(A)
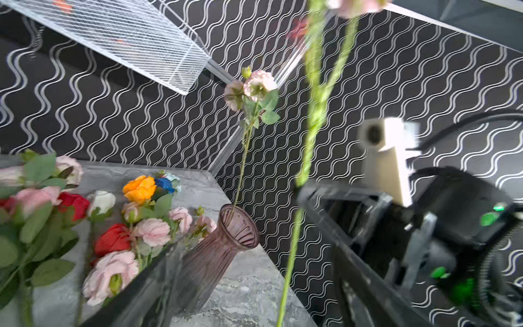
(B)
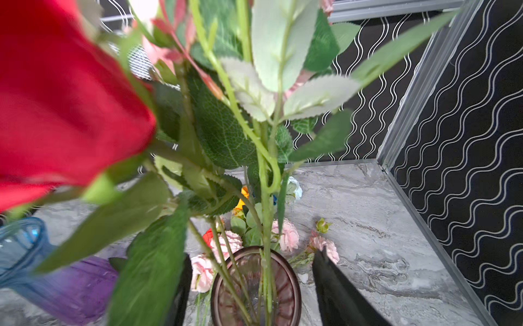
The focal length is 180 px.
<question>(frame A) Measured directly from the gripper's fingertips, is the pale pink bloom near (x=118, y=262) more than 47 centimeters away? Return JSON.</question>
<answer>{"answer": false}</answer>
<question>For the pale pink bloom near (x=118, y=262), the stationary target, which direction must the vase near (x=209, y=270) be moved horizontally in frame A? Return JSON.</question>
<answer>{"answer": "left"}</answer>
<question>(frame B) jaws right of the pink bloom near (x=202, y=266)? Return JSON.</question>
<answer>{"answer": true}</answer>
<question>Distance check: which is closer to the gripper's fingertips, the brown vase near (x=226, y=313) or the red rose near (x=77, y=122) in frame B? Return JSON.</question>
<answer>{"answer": "red rose"}</answer>
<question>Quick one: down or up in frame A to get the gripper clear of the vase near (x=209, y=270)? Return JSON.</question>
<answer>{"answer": "up"}</answer>
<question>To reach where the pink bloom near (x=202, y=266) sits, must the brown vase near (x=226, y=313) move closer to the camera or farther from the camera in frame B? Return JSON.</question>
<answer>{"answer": "farther"}</answer>
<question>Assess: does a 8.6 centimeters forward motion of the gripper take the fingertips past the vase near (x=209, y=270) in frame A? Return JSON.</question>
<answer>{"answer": false}</answer>
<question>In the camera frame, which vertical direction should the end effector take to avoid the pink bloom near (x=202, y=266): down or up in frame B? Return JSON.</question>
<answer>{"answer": "up"}</answer>
